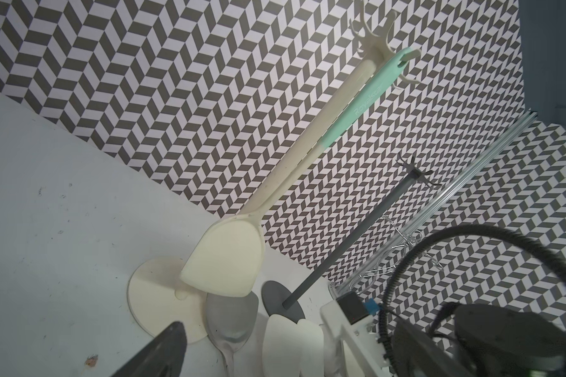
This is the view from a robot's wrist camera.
The left-right offset of the mint-green handle with respect to the end effector is 4.1 in right.
Only counting the approach direction, the mint-green handle is forward of the fingertip plane by 7.1 in.
